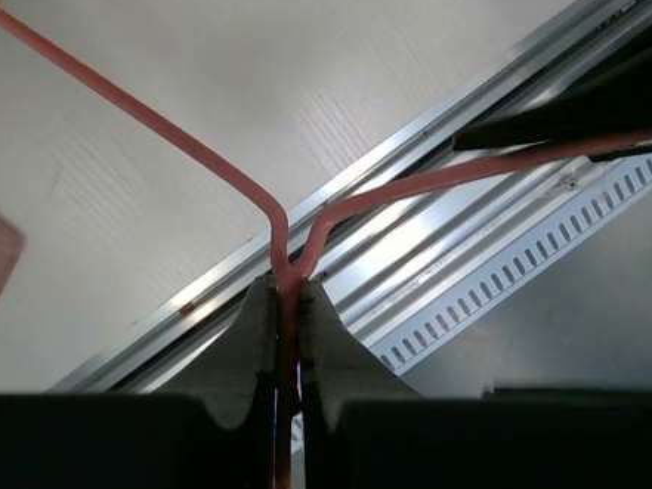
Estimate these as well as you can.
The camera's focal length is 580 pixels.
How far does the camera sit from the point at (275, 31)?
36.8 cm
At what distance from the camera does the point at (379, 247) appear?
43.9 cm
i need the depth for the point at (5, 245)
37.1 cm
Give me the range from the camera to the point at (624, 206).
47.8 cm
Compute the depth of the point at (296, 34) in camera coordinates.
37.2 cm
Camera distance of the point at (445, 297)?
46.8 cm
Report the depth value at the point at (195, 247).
40.6 cm
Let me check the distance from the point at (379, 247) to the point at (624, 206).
21.1 cm
